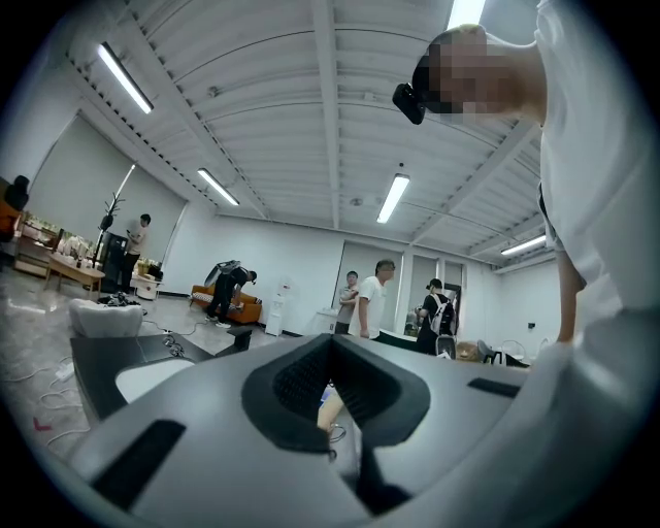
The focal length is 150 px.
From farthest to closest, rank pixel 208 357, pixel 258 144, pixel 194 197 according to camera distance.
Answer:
pixel 194 197
pixel 258 144
pixel 208 357

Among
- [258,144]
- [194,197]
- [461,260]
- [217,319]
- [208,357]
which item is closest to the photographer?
[208,357]

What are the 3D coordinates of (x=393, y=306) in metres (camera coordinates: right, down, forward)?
(1.540, 1.106, 3.605)

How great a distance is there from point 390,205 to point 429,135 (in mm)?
1080

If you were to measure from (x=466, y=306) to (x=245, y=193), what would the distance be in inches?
239.25

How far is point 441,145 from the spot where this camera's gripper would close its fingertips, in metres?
2.225

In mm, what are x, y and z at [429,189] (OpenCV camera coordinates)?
(1528, -1130, 2050)

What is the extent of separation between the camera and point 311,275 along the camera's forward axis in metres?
3.632

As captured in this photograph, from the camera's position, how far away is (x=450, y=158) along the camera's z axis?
1.423m

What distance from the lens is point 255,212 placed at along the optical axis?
154.10 inches

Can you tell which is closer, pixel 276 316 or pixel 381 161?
pixel 381 161

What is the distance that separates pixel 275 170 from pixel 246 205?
1889 millimetres

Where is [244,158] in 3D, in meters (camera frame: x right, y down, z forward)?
(-1.404, -1.700, 2.082)

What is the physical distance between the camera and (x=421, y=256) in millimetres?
3803

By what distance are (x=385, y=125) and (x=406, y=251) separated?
10.348 ft

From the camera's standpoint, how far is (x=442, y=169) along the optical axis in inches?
64.02

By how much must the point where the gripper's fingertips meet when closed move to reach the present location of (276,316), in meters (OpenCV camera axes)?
(-1.133, 1.079, 2.949)

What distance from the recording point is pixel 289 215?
3.841m

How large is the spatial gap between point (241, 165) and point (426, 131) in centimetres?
279.0

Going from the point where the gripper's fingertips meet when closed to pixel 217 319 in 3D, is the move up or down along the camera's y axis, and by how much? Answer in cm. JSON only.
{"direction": "down", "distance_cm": 109.4}

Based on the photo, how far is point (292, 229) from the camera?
392.5 centimetres

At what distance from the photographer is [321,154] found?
189.0 cm

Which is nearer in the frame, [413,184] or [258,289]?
[413,184]

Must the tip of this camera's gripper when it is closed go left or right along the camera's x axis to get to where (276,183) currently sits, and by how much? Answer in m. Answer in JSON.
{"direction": "left", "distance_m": 1.023}

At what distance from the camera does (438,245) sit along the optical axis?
357.8cm

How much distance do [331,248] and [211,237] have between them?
3489 mm

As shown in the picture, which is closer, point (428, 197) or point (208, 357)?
point (208, 357)
